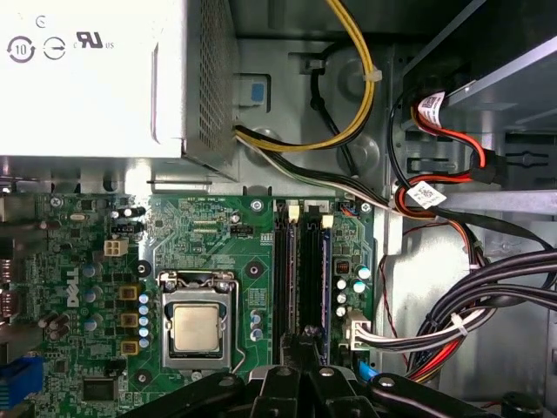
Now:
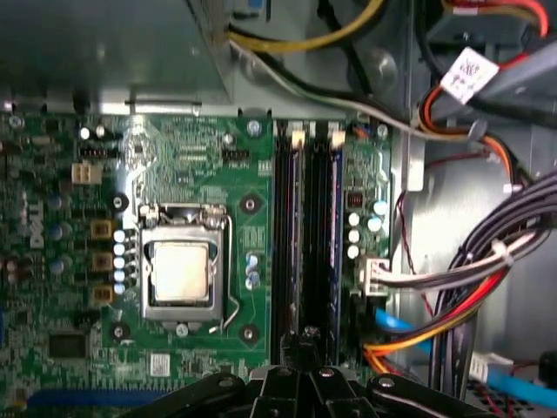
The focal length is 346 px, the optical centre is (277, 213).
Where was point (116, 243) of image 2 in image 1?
[140, 304]
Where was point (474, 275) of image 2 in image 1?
[437, 342]
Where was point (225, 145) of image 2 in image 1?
[233, 223]
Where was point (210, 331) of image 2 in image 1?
hidden
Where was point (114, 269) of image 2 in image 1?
[139, 326]
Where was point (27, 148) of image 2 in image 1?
[65, 223]
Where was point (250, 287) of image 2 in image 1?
[254, 339]
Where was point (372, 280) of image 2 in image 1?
[356, 338]
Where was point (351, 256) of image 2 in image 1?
[339, 314]
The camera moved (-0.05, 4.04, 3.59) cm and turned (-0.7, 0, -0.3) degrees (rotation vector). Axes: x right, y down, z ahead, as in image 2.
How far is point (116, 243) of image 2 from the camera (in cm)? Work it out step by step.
Match in image 1: (140, 304)
Lens distortion: small
With the camera's turn undone = (140, 304) rotated by (0.7, 0, 0.3) degrees = (140, 299)
Disparity in y = 299 − 243 = 56 px
Pixels from centre = 299 − 213 = 86 px
Depth = (focal length × move down − pixels from centre × move ahead) / disparity = (346 × 4.04 − 86 × 3.59) / 56 = (1397.84 − 308.74) / 56 = 1089.1 / 56 = 19.4 cm
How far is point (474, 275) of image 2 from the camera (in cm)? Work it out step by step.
Match in image 1: (437, 342)
Lens distortion: small
With the camera's turn undone = (437, 342) rotated by (0.7, 0, 0.3) degrees = (436, 338)
Disparity in y = 338 − 275 = 63 px
Pixels from centre = 338 − 213 = 125 px
Depth = (focal length × move down − pixels from centre × move ahead) / disparity = (346 × 4.04 − 125 × 3.59) / 63 = (1397.84 − 448.75) / 63 = 949.09 / 63 = 15.1 cm
